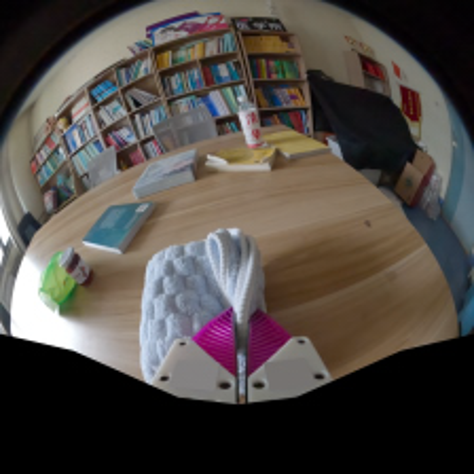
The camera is 0.238 meters above the work surface.
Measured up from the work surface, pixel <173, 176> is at 0.036 meters.
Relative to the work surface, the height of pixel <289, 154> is 0.016 meters.
